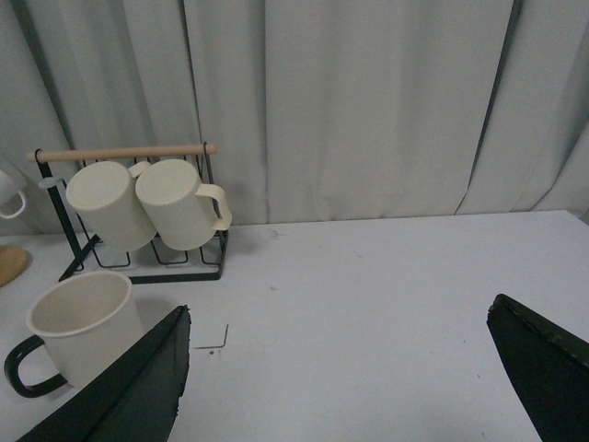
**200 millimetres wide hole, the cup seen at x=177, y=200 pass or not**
Yes

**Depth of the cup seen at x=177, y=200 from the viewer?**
419 millimetres

